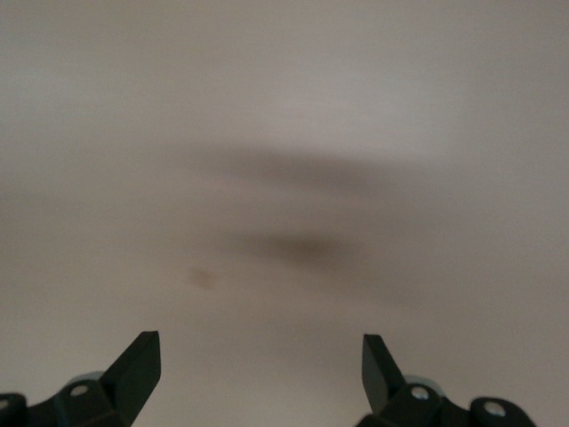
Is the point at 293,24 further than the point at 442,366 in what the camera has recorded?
No

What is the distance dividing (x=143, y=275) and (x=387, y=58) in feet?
1.175

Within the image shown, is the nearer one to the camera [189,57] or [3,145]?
[189,57]

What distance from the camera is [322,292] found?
38.7cm

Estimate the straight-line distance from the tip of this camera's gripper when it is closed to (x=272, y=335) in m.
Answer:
0.260

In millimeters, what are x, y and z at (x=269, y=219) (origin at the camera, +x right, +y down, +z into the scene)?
(-18, 5, 375)

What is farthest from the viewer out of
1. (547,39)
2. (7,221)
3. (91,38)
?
(7,221)

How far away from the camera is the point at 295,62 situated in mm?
339

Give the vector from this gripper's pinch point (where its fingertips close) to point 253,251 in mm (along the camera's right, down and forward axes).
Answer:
(-26, -19, 222)

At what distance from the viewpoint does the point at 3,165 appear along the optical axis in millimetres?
405

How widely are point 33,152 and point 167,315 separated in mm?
247

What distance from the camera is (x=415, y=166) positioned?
34.5 cm

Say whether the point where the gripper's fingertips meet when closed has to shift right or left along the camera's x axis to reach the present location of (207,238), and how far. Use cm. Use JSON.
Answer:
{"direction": "left", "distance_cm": 7.9}

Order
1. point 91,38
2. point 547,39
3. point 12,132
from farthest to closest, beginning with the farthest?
point 12,132, point 91,38, point 547,39

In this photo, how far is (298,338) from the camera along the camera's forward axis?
0.406m

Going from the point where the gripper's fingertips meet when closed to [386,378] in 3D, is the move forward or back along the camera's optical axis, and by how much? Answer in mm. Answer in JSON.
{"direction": "back", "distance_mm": 49}

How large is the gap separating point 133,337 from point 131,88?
301 millimetres

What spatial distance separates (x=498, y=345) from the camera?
0.372 m

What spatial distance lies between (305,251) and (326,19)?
236mm

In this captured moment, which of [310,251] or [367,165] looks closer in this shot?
[367,165]

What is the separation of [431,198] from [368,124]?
0.099m

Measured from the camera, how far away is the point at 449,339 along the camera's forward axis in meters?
0.377

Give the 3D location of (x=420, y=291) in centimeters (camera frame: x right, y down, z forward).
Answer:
(14.4, 8.3, 37.1)

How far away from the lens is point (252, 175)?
1.200 feet

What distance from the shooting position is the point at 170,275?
40.6 cm

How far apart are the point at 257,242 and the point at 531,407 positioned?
35.5cm

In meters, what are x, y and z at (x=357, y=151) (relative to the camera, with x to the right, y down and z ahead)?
(0.072, -0.064, 0.349)
